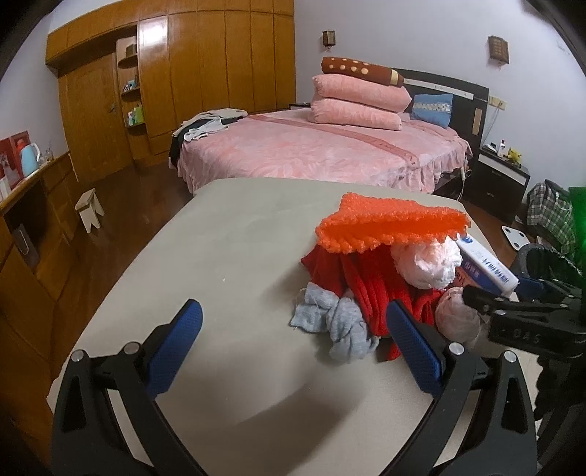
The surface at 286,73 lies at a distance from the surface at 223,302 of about 3.72 meters.
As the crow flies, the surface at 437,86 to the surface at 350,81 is 1.17 meters.
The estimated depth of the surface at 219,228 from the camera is 0.33 meters.
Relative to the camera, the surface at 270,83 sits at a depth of 2.77 meters.
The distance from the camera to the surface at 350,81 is 1.09 meters.
